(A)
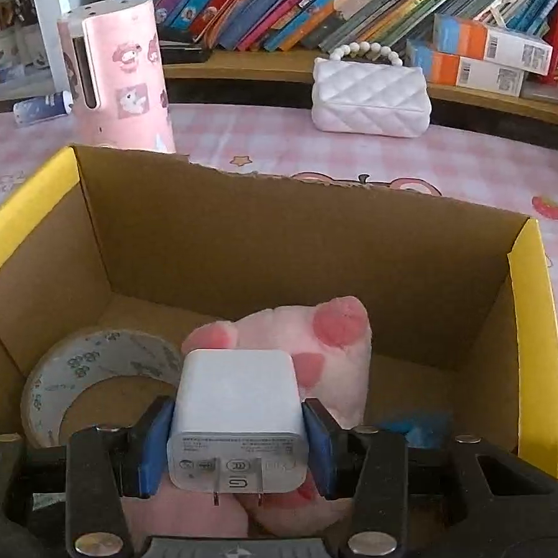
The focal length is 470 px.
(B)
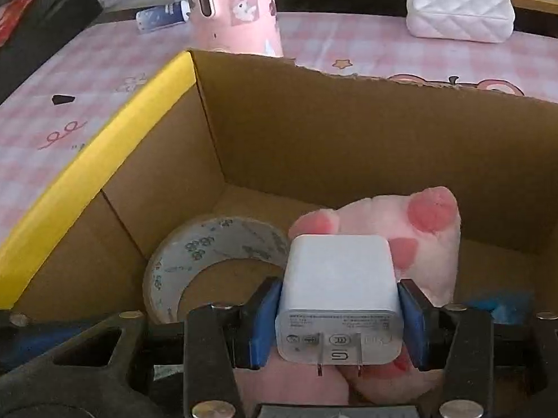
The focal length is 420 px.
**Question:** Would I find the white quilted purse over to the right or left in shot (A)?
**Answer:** right

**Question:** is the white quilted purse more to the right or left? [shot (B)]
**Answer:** right

